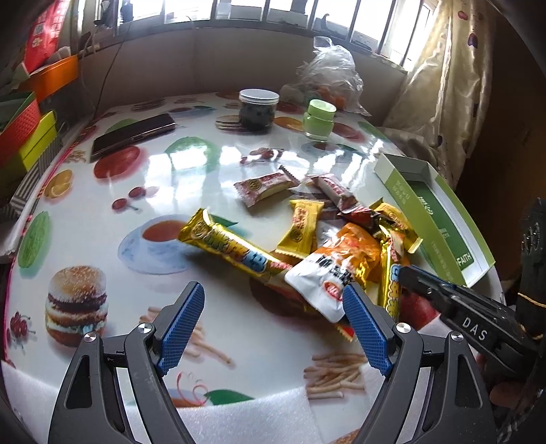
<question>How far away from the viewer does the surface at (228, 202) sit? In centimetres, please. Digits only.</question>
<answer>22.4</answer>
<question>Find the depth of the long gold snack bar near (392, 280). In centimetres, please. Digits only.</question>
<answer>16.8</answer>
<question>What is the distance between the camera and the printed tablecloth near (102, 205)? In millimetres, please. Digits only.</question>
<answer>192</answer>
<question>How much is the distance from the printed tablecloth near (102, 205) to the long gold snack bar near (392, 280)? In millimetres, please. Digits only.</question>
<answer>326</answer>
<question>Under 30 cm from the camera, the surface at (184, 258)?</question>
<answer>Yes.</answer>
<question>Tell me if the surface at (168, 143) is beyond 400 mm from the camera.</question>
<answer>No.</answer>
